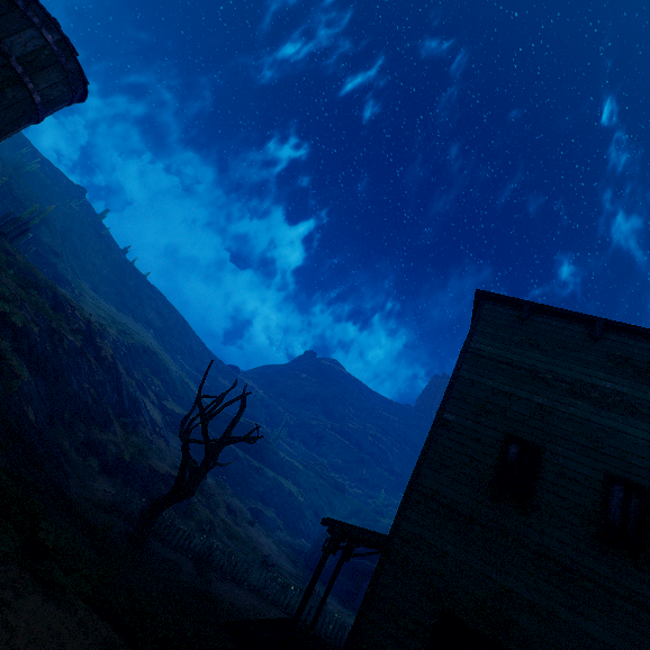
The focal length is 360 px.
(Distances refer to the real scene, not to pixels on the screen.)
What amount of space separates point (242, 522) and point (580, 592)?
1105 inches

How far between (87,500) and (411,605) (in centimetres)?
1276

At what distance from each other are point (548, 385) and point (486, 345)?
70.0 inches

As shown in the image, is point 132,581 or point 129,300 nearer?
point 132,581

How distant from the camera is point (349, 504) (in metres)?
66.6

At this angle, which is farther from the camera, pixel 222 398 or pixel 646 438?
pixel 222 398

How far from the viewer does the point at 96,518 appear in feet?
42.1

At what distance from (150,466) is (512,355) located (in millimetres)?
21501

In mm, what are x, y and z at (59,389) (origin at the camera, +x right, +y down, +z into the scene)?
(-13954, 3363, 19566)

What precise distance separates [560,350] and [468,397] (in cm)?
284

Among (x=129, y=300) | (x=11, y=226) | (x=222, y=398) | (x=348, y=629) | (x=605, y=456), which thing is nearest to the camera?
(x=605, y=456)

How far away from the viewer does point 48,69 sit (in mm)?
7755

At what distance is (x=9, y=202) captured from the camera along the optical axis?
44549 millimetres

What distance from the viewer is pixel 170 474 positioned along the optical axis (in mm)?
23603

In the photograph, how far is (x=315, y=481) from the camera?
6539cm

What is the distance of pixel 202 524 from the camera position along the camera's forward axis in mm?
21762

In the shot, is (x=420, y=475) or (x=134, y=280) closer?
(x=420, y=475)

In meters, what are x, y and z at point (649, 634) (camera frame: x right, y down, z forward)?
(5.54, 5.27, 6.14)

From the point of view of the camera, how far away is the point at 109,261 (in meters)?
73.8

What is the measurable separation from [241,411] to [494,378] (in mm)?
9525

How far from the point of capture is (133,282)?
7870 centimetres

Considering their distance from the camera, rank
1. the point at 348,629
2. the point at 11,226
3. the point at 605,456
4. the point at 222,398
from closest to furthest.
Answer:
the point at 605,456 → the point at 222,398 → the point at 348,629 → the point at 11,226

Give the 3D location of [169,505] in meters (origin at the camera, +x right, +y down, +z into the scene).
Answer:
(-5.35, 6.21, 12.86)
